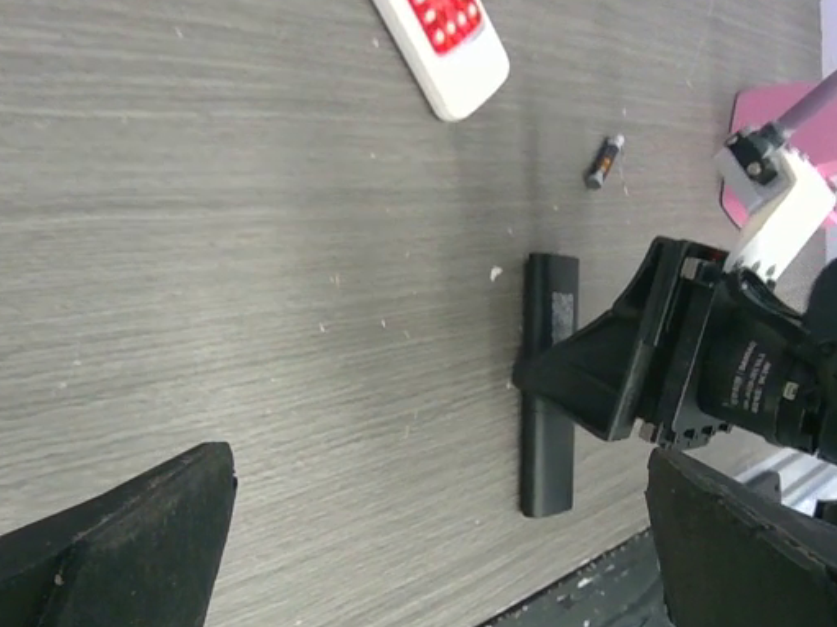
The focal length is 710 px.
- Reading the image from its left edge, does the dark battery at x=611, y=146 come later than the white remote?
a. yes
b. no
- a
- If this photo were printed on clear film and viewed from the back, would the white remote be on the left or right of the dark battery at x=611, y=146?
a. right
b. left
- a
